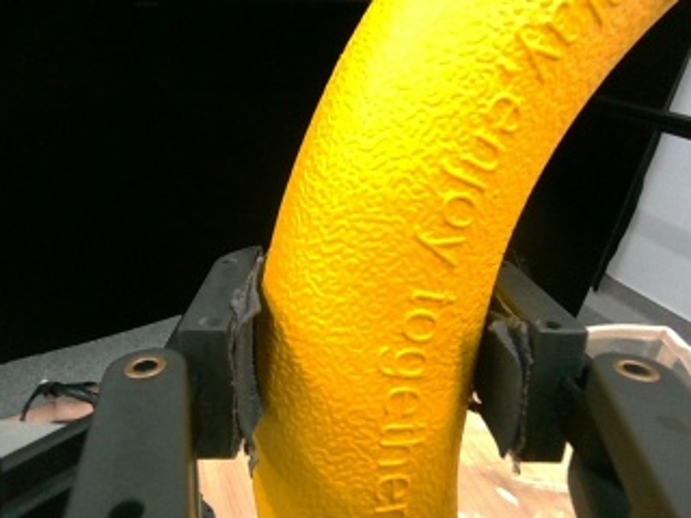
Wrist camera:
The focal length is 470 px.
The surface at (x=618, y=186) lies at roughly 1215 mm from the camera.
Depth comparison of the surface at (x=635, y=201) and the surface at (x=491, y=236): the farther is the surface at (x=635, y=201).
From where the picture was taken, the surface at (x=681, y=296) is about 1578 mm away.
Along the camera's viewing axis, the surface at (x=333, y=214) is 75 mm out.
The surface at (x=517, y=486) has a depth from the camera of 439 mm.
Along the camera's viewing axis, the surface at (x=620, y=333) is 321 mm out.
